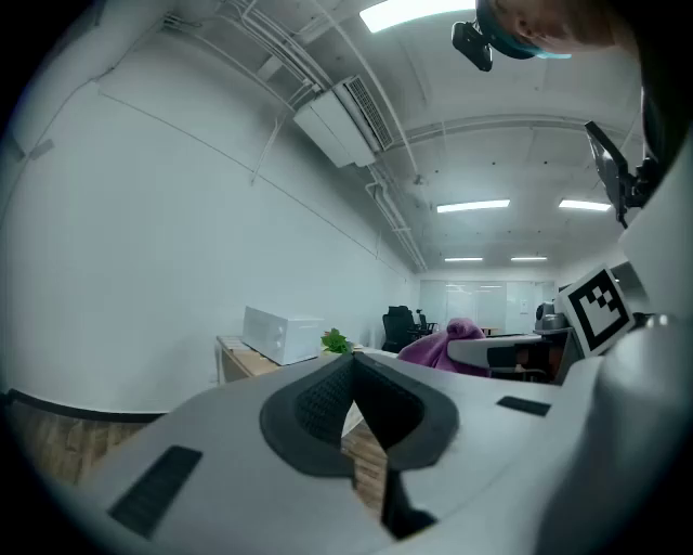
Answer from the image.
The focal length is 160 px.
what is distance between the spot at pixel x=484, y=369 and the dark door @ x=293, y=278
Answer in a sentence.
I'd need a view that shows the dark door, and this one doesn't.

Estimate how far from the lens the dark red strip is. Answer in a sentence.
No dark red strip in view, so I can't say.

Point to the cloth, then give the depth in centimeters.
x=442, y=347, 18.3 cm

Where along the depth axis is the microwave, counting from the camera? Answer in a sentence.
Looking through the camera, the microwave is about 76.7 cm away.

